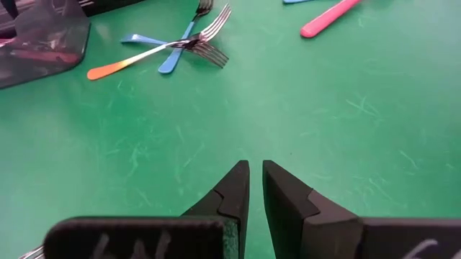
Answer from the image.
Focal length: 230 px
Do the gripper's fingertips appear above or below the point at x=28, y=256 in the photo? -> In the photo, the gripper's fingertips are above the point at x=28, y=256.
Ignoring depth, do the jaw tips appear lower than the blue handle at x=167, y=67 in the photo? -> Yes.
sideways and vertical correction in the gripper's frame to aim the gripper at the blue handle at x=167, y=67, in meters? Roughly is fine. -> You'd move 0.09 m left and 0.03 m up.
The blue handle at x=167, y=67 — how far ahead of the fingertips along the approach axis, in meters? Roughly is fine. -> Something like 0.20 m.
